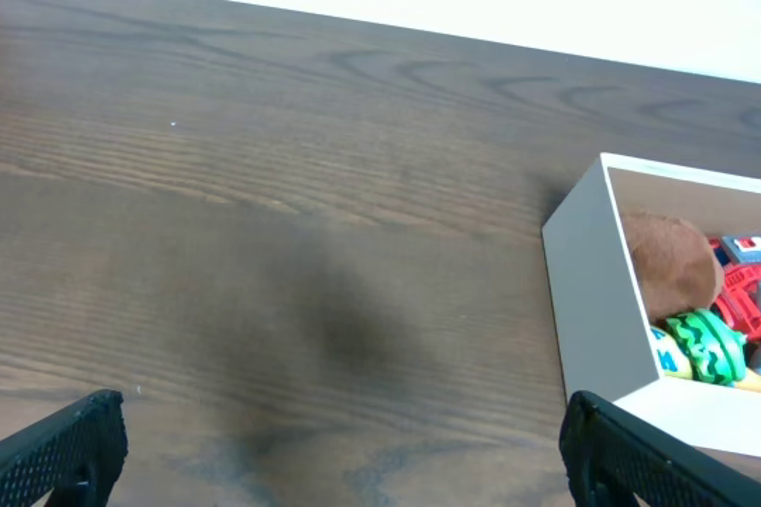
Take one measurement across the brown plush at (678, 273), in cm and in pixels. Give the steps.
Physical span ≈ 7.0 cm
Opposite edges: (662, 215), (689, 308)
Span in the image = √((689 - 662)² + (308 - 215)²) = 97 px
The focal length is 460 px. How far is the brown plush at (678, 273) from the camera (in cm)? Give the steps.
Depth = focal length · physical span / span in the image = 460 · 7.0 / 97 = 33.2 cm
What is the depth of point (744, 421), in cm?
28.6
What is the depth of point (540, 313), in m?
0.388
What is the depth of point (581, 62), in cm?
60.6
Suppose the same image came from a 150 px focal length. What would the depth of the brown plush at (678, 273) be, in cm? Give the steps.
Depth = focal length · physical span / span in the image = 150 · 7.0 / 97 = 10.8 cm
